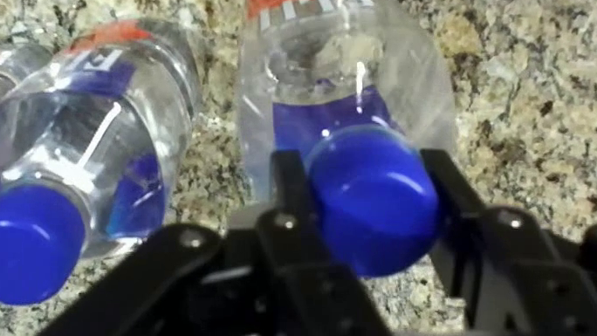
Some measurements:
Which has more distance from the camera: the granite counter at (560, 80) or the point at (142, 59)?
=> the granite counter at (560, 80)
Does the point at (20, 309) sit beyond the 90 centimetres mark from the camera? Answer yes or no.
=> no
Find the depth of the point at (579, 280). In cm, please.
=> 10.4 centimetres
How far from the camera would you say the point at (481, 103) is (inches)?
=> 13.6 inches
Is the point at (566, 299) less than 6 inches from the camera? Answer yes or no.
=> yes
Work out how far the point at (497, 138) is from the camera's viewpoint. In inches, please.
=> 13.9 inches
